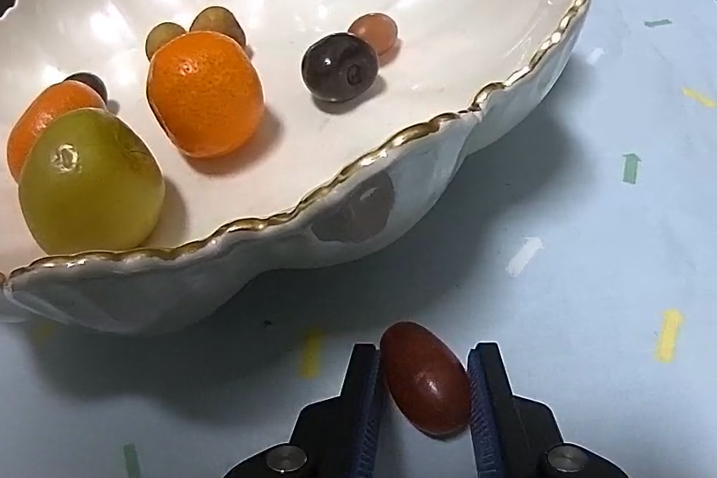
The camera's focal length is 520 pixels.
Prompt: If a cursor that belongs on the oval reddish-brown fruit @ (427,382) sat on the green round fruit @ (93,190) instead, which way would it be off, right or left? Format: JSON
Response: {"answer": "left"}

Prompt: Suppose you tipped the photo onto its side so its top edge faced right. Which of the oval reddish-brown fruit @ (427,382) or the green round fruit @ (93,190) would sit nearer the right edge? Format: JSON
Response: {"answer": "the green round fruit"}

Prompt: Suppose wrapping paper unrolled sideways across the frame reached the oval reddish-brown fruit @ (427,382) first and the green round fruit @ (93,190) second. Which edge, left or right, did it start at? Format: JSON
Response: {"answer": "right"}

